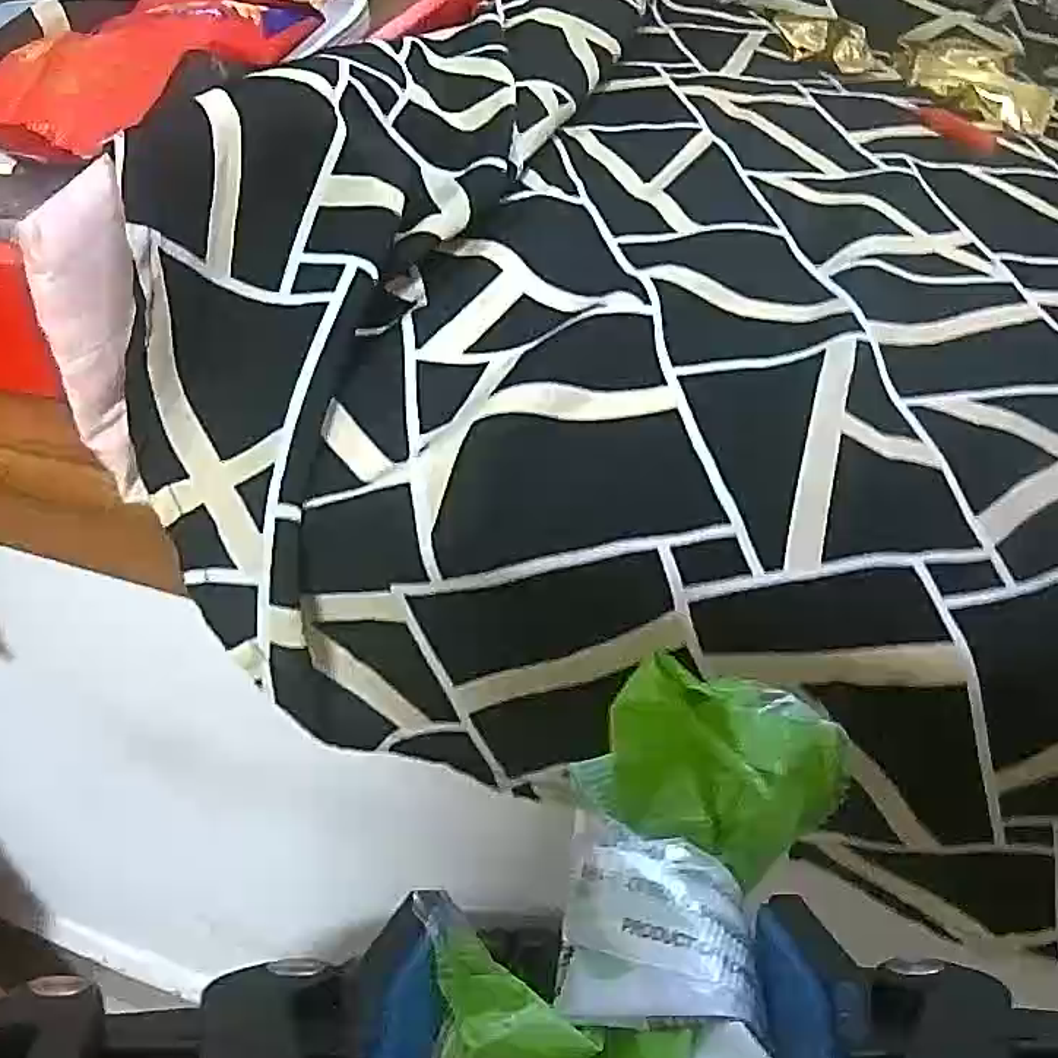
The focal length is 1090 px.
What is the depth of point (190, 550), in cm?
26.5
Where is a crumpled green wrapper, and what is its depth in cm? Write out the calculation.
Pixel: (719, 757)
Endpoints: (676, 840), (763, 687)
Span in the image = √((763 - 676)² + (840 - 687)²) = 176 px
Real span ≈ 2.8 cm
Depth = focal length × real span / span in the image = 1090 × 2.8 / 176 = 17.3 cm
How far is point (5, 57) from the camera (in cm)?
28.0
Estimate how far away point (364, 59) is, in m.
0.33
